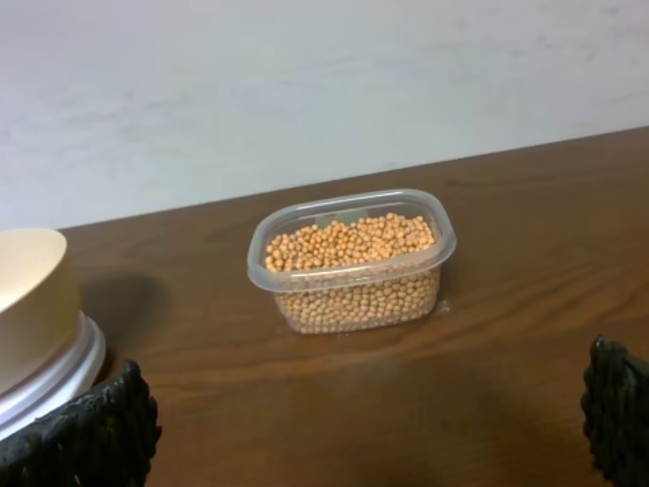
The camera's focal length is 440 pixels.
foreground pick, the surface at (368, 338) vs the surface at (609, 447) = the surface at (609, 447)
sensor-to-surface at (211, 371) distance = 35 centimeters
the surface at (72, 429)–the surface at (609, 447) distance = 9 centimeters
deeper of the surface at (576, 125) and the surface at (349, 217) = the surface at (576, 125)
